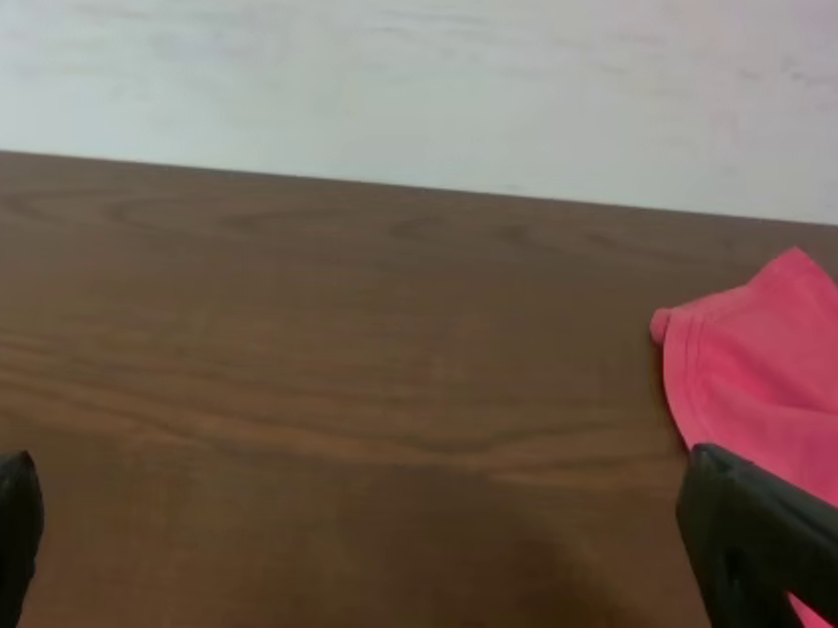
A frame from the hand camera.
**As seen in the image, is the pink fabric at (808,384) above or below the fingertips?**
Above.

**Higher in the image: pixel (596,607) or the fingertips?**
The fingertips.

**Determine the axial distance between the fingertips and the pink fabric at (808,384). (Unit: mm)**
~226 mm.

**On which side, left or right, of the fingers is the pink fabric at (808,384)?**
Right.

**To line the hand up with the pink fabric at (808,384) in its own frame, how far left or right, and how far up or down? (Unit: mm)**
Right 248 mm; down 136 mm.

